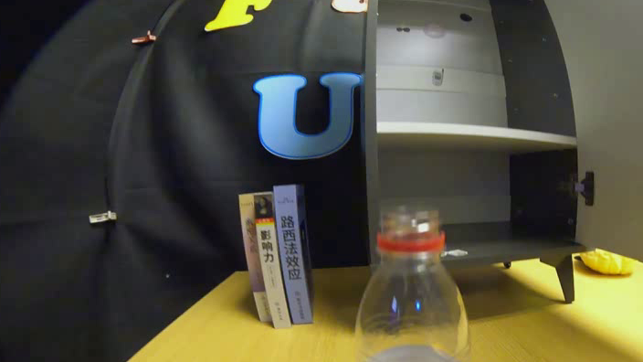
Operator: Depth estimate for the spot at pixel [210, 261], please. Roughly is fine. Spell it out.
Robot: Eighty-two centimetres
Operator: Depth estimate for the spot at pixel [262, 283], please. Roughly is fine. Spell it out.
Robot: Forty-seven centimetres
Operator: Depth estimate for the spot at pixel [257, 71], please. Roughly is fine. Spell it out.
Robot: Eighty-five centimetres
